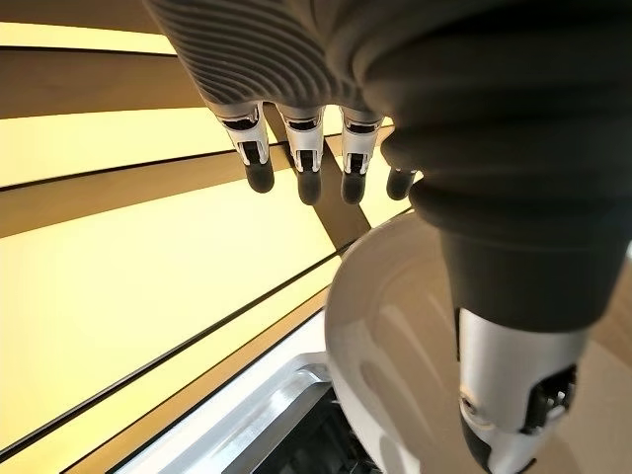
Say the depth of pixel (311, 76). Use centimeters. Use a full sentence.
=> From the viewpoint of this photo, pixel (311, 76) is 7.6 centimetres away.
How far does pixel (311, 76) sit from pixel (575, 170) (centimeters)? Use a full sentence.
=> distance from pixel (575, 170) to pixel (311, 76) is roughly 5.9 centimetres
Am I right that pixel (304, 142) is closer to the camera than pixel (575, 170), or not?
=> no
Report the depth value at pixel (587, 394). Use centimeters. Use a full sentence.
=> Pixel (587, 394) has a depth from the camera of 14.5 centimetres.
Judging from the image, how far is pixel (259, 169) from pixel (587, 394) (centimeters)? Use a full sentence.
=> Between pixel (259, 169) and pixel (587, 394), the distance is 19.3 centimetres.
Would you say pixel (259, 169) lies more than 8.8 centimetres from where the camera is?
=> yes
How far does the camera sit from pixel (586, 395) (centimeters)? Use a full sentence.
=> Looking through the camera, pixel (586, 395) is about 14.5 centimetres away.
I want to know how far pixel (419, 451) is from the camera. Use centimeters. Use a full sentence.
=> Seen from the camera, pixel (419, 451) lies at a depth of 15.7 centimetres.
